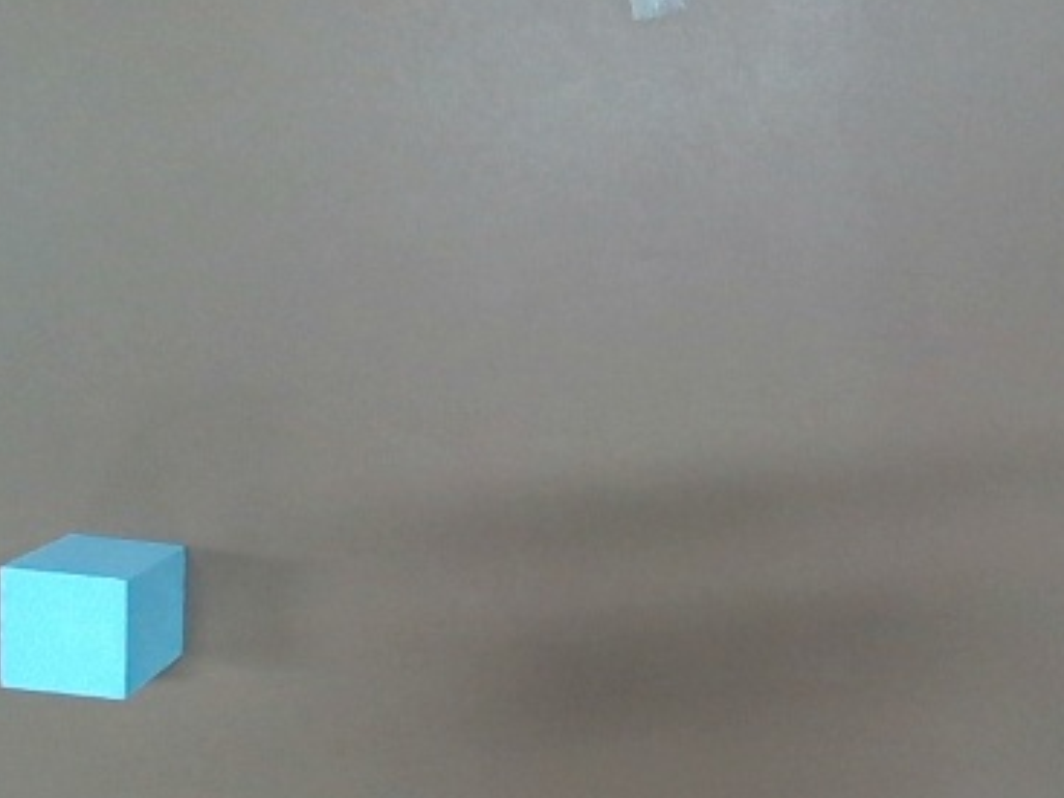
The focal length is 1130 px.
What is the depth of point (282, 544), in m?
0.580
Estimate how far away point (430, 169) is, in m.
0.534
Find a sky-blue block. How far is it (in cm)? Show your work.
Pixel: (88, 605)
Edge pixels: (92, 538), (92, 694)
Size in the image = 694 − 538 = 156 px
Actual size ≈ 8.0 cm
Depth = focal length × actual size ÷ size in the image = 1130 × 8.0 ÷ 156 = 57.9 cm
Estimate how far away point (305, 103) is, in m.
0.528
